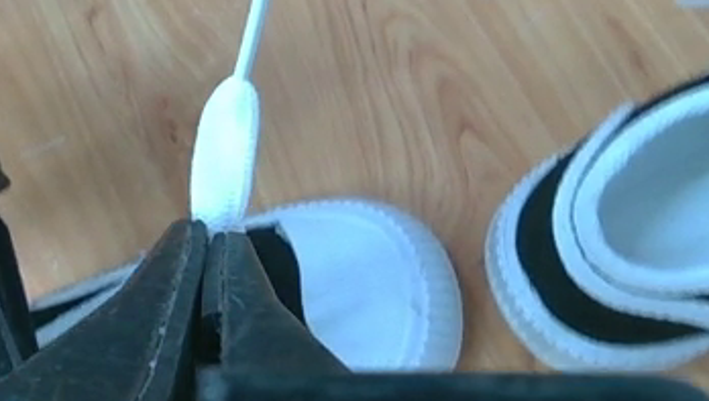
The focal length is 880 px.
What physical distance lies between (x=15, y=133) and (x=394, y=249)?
190 mm

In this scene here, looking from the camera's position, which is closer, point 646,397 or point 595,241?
point 646,397

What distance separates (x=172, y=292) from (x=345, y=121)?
24.9 centimetres

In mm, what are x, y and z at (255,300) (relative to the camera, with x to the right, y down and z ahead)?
(-12, 12, 107)

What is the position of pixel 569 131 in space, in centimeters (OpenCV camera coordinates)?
(7.9, -2.7, 33.8)

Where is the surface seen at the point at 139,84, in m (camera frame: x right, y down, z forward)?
(-0.095, -0.051, 0.374)

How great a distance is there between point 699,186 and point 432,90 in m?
0.109

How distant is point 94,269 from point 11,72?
0.105 metres

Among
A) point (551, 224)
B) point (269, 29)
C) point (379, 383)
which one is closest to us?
point (379, 383)

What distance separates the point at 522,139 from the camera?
0.340 m

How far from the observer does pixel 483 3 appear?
35.4 cm

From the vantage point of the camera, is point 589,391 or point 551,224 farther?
point 551,224

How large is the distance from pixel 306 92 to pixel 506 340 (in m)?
0.124

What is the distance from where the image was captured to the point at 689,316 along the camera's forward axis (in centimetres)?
25.0

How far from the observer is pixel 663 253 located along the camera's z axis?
27.3cm

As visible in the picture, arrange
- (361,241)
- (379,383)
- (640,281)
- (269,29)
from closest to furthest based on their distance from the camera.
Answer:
(379,383) < (640,281) < (361,241) < (269,29)

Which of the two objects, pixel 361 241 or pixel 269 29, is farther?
pixel 269 29

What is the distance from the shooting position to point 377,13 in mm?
362

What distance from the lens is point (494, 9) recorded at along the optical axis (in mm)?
353

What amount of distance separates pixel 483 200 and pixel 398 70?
63mm

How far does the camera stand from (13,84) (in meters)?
0.385

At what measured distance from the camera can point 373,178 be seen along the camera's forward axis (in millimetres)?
347

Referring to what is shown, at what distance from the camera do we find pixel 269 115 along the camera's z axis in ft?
1.181
